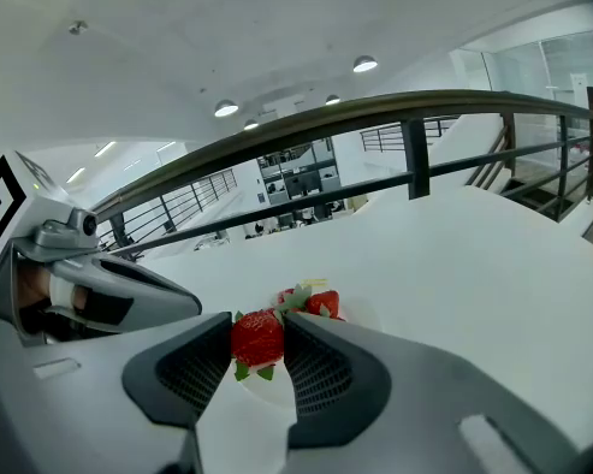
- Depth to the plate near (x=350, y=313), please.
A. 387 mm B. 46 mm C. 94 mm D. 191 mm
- D
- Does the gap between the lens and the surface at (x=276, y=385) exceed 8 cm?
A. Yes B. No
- A
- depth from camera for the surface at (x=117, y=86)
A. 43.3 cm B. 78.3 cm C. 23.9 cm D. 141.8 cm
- D
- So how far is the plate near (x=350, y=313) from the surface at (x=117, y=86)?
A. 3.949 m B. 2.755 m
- A
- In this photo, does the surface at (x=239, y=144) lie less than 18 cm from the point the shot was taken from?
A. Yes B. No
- B
